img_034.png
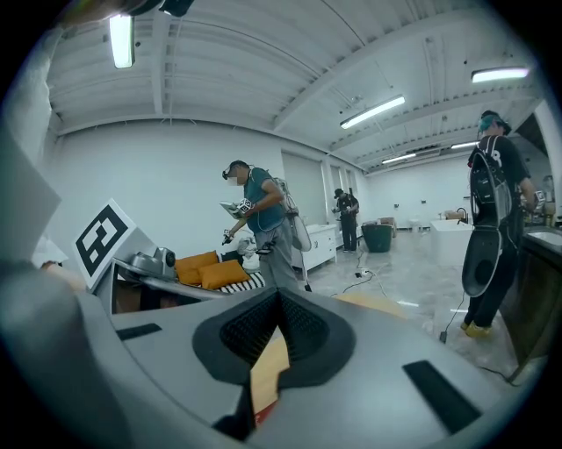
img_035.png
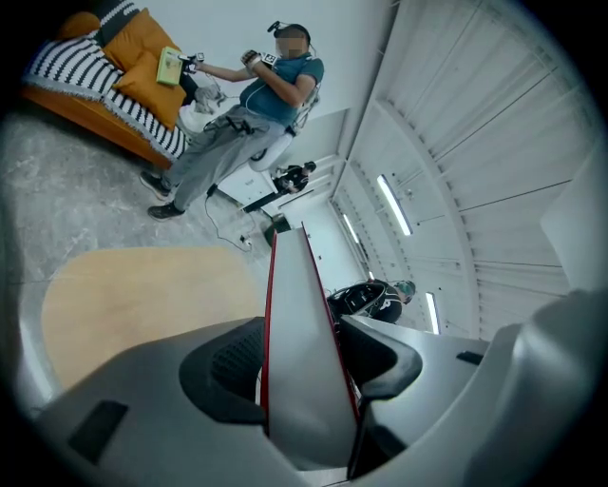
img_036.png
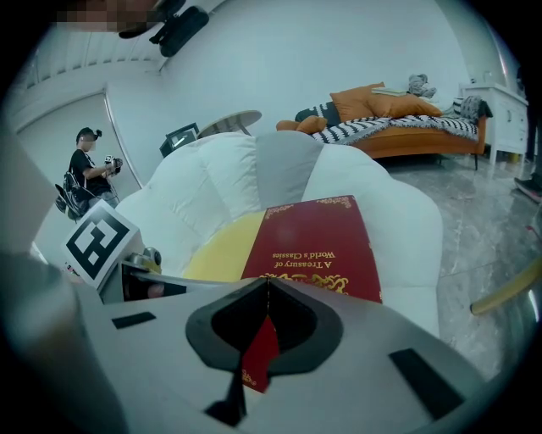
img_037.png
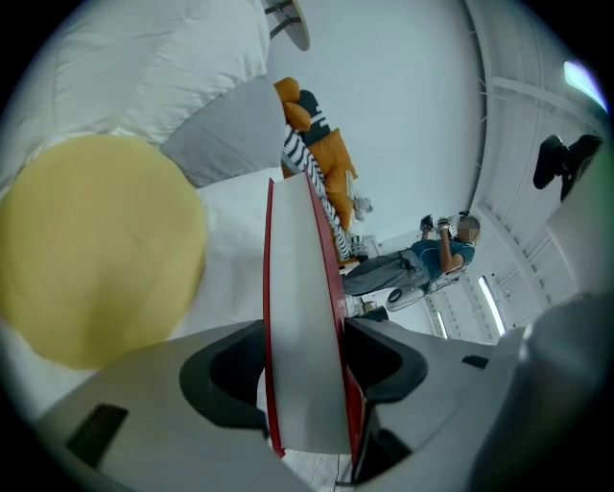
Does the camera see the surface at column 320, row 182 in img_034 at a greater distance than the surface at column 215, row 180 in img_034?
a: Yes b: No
a
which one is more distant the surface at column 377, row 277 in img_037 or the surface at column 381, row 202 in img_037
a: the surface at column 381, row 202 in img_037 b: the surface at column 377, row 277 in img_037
a
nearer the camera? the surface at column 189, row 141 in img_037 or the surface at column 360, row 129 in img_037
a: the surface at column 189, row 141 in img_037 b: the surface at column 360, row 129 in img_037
a
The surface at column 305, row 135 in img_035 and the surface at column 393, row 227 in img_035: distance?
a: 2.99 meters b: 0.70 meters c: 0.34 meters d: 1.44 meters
a
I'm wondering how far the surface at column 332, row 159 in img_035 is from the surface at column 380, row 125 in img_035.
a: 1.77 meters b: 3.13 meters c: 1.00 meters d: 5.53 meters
a
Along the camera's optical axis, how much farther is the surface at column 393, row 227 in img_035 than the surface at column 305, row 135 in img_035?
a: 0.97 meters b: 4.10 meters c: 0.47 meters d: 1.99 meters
a
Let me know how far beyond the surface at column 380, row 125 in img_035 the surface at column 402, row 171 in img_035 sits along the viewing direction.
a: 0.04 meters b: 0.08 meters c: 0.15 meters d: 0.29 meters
d
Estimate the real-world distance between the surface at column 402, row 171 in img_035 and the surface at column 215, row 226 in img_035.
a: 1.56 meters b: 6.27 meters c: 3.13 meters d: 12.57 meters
c
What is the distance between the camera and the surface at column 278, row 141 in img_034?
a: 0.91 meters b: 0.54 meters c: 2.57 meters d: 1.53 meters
c
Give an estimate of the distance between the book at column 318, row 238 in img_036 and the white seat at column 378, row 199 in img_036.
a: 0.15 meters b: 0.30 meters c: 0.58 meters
a
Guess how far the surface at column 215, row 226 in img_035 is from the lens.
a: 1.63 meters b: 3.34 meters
a
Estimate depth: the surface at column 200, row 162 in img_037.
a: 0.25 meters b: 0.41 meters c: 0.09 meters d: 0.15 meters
a
